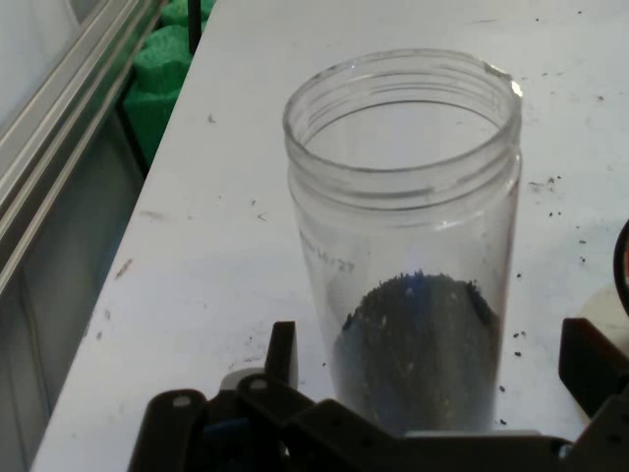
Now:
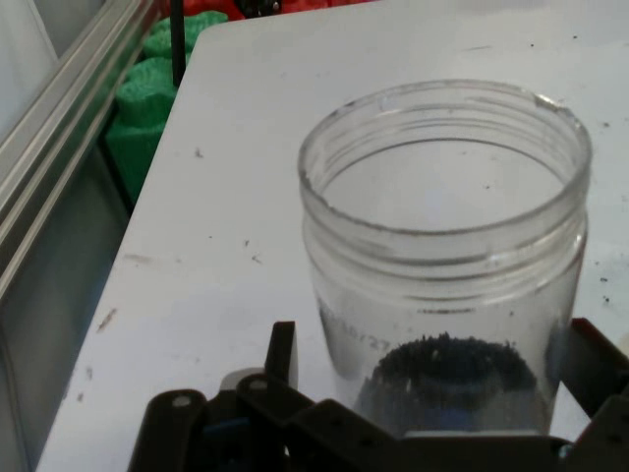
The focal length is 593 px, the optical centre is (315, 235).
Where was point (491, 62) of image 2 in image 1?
[496, 35]
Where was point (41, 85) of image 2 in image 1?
[62, 50]
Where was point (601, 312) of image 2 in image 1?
[576, 271]
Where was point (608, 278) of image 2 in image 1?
[587, 241]
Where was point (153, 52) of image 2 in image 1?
[171, 20]
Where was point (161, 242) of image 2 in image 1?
[174, 200]
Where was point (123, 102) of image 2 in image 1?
[140, 69]
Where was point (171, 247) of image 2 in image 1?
[183, 205]
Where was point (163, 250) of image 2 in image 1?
[176, 207]
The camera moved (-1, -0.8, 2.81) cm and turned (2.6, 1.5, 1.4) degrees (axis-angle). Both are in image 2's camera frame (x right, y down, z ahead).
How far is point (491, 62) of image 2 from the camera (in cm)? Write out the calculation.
Same point in image 1: (496, 35)
Lens distortion: small
Corrected for the turn = (496, 35) rotated by (-2.6, -1.5, -1.4) degrees = (472, 62)
Shift in x = 472 − 491 = -19 px
Pixels from centre = 472 − 315 = 157 px
Depth = (focal length × move right − pixels from centre × move ahead) / shift = (593 × (-1) − 157 × 2.81) / (-19) = (-593 − 441.17) / (-19) = -1034.17 / (-19) = 54.4 cm
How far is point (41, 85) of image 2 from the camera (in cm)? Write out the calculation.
Same point in image 1: (62, 50)
Lens distortion: small
Corrected for the turn = (62, 50) rotated by (-2.6, -1.5, -1.4) degrees = (43, 84)
Shift in x = 43 − 41 = 2 px, too small to triangulate
Estimated depth ≈ 70.8 cm
